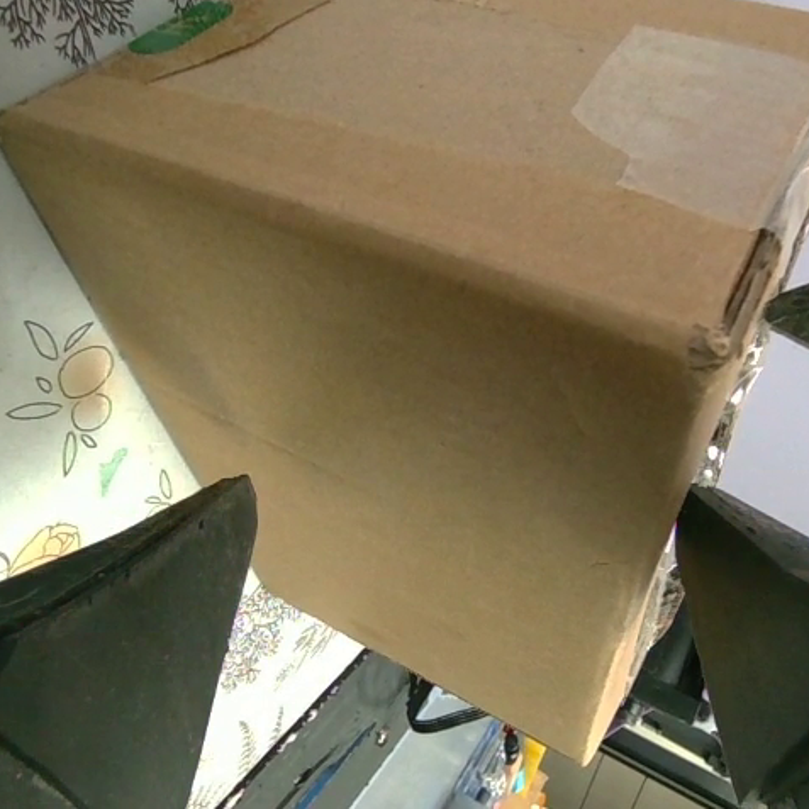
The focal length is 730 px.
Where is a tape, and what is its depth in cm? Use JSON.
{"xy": [697, 104], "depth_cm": 11.1}
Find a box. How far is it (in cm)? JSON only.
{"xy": [428, 214], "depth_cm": 9.5}
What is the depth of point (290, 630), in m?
0.277
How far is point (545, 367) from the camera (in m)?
0.094
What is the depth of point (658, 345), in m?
0.083
